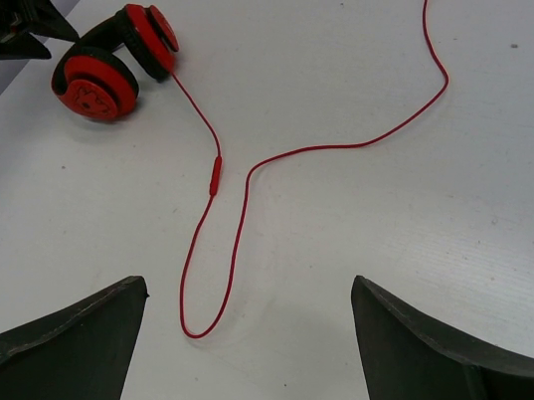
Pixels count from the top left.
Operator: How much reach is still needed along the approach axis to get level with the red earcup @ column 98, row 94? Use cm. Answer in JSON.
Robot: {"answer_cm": 34.2}
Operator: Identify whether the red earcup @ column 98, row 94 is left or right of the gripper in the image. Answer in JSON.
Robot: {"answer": "left"}
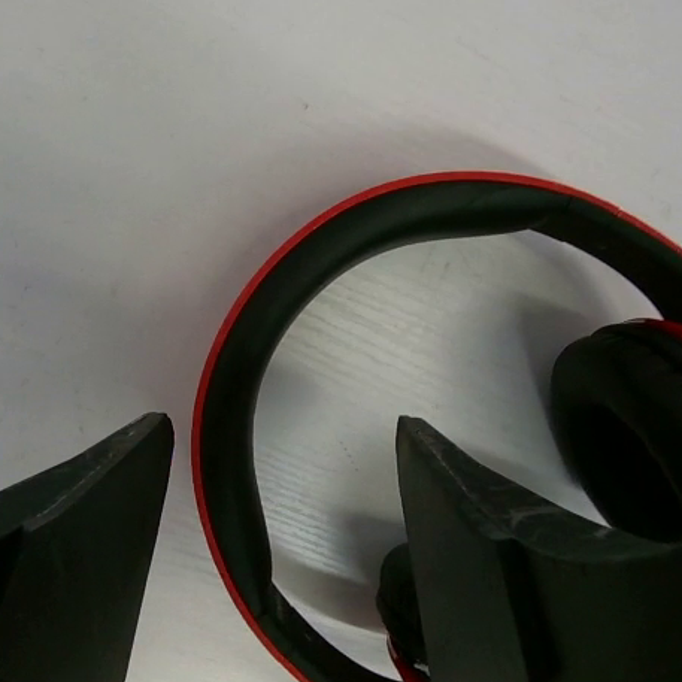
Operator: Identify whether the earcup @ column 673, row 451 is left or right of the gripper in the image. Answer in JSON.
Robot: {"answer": "right"}
